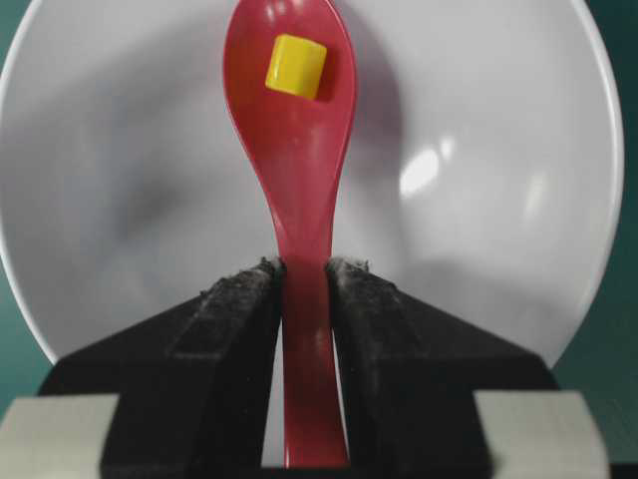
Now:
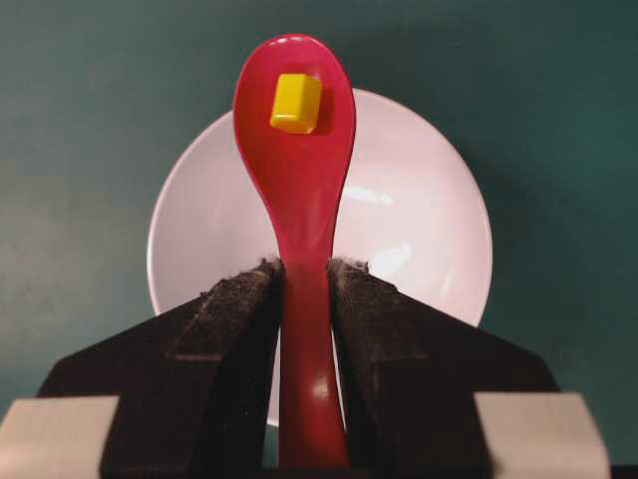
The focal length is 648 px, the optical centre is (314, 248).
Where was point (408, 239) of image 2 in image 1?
[450, 124]
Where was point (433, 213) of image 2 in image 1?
[491, 72]
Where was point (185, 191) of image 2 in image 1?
[50, 88]
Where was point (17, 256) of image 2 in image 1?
out of view
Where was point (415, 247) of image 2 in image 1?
[463, 138]
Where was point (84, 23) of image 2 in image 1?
out of view
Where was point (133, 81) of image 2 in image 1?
out of view
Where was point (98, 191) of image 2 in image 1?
out of view
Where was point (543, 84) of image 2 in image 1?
out of view
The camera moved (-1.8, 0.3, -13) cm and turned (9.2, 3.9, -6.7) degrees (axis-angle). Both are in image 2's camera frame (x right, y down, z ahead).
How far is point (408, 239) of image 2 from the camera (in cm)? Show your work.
Same point in image 1: (450, 124)
Lens distortion: small
Without the rotation = (450, 124) rotated by (-9.2, -3.9, 6.7) degrees = (410, 244)
Shift in y = 244 - 239 = 5 px, too small to triangulate
Depth ≈ 32.6 cm
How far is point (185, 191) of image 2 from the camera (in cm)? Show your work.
Same point in image 1: (50, 88)
Lens distortion: small
Without the rotation = (50, 88) rotated by (-9.2, -3.9, 6.7) degrees = (21, 160)
Shift in x = 21 - 185 = -164 px
Pixels from centre = 21 - 314 = -293 px
Depth = (focal length · move right - pixels from centre · move ahead) / shift = (648 · (-1.8) - (-293) · (-13)) / (-164) = (-1166.4 - 3809) / (-164) = -4975.4 / (-164) = 30.3 cm
